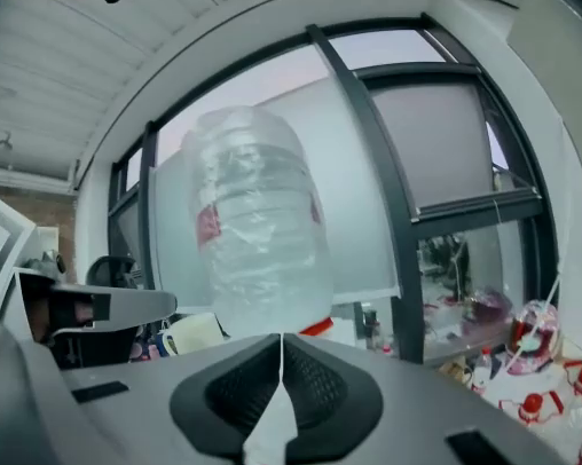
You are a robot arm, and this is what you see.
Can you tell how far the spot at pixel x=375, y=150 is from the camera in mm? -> About 707 mm
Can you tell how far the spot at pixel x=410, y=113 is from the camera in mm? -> About 696 mm
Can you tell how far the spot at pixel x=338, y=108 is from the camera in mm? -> About 809 mm
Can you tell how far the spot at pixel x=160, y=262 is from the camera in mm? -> About 1155 mm
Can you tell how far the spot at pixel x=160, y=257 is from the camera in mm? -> About 1158 mm
